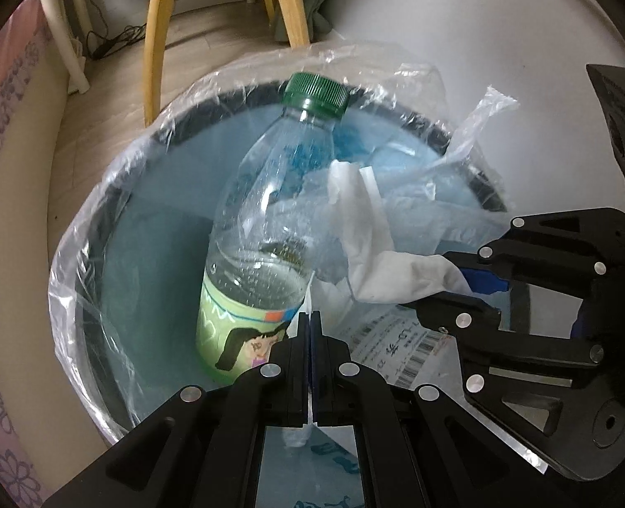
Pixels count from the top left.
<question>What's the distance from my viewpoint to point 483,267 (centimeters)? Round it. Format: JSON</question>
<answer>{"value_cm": 10}</answer>
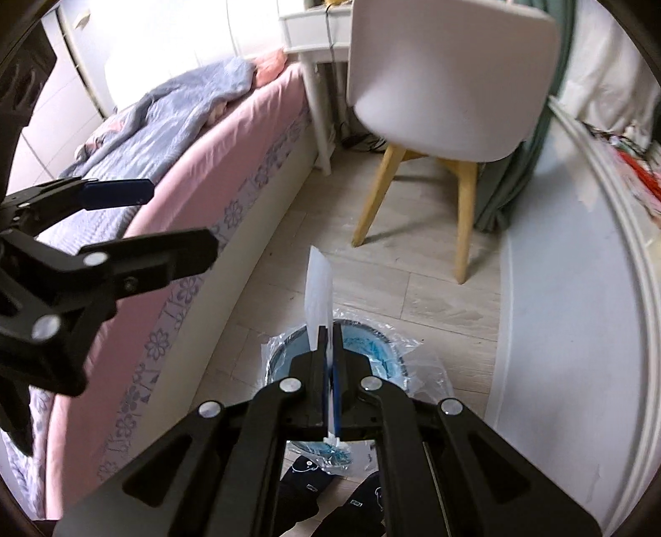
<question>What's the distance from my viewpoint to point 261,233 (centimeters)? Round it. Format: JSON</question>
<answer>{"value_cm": 87}</answer>
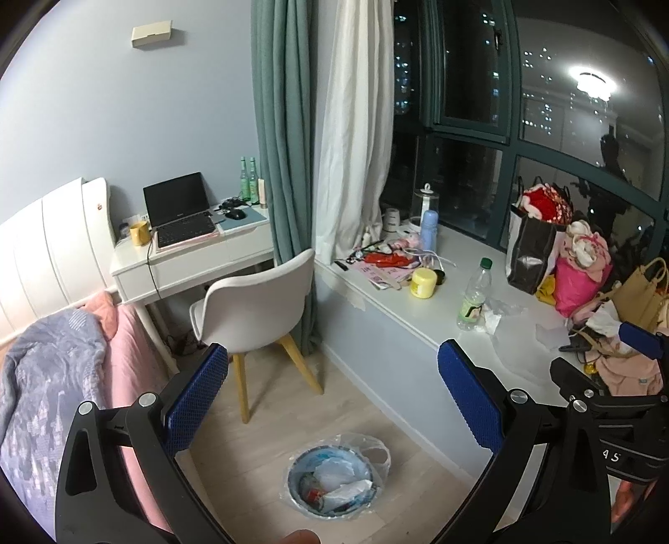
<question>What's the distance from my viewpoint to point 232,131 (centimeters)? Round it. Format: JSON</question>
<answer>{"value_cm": 111}</answer>
